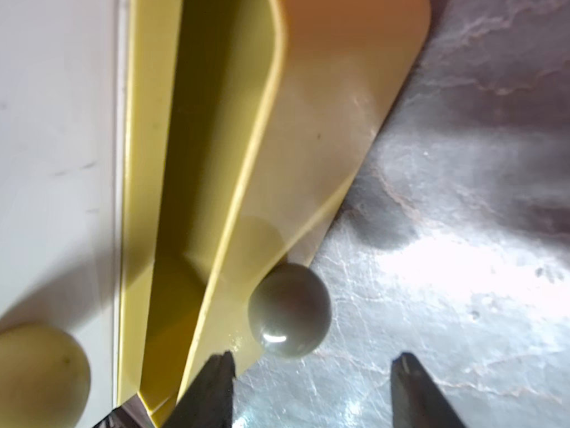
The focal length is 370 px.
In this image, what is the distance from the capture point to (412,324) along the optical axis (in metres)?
0.145

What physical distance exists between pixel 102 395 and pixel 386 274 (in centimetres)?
11.9

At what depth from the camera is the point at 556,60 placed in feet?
0.272

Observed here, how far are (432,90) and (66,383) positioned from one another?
0.119 metres

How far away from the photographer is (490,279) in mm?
117

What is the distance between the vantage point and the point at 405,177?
0.124m

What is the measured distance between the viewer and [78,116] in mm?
71

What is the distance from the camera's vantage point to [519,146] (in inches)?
3.79

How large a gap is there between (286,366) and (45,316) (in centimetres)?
14.3

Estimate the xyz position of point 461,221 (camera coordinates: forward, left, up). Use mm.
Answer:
(116, -56, -2)

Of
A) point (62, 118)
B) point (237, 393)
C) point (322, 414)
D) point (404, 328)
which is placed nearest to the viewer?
point (62, 118)

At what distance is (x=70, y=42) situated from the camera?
0.200ft

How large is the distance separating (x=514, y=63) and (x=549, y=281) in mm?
58

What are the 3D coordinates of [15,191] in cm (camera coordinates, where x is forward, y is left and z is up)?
(7.3, 5.0, 0.4)

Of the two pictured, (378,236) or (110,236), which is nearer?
(110,236)

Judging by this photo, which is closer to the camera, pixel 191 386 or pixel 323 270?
pixel 191 386

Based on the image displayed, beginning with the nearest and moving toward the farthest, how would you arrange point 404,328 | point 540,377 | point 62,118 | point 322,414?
point 62,118
point 540,377
point 404,328
point 322,414

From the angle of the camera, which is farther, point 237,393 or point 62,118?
point 237,393

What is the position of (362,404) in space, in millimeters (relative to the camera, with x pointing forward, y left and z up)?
(186, -37, -82)

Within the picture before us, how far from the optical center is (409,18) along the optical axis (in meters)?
0.088

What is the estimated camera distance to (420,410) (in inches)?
3.02

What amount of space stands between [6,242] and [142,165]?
29 mm

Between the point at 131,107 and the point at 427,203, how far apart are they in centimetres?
9.2
